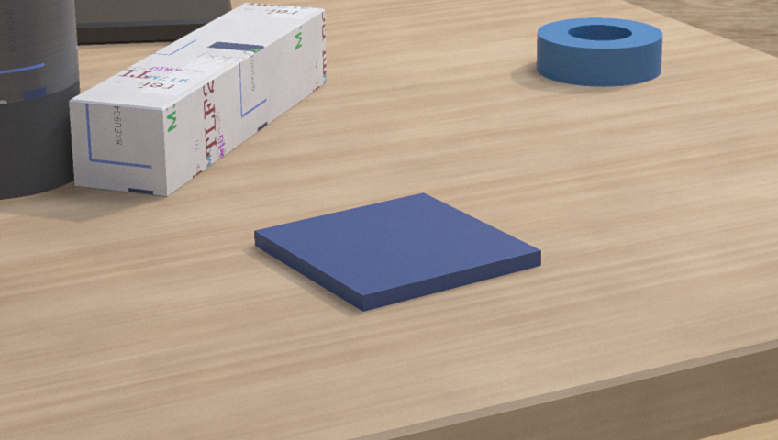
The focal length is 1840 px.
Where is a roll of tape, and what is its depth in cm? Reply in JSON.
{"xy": [599, 51], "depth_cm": 88.3}
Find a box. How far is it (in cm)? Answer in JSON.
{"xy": [196, 99], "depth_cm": 75.7}
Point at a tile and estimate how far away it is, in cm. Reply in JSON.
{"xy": [395, 250], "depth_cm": 66.7}
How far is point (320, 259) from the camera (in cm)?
65.9
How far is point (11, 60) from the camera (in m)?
0.72
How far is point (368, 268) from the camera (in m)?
0.65
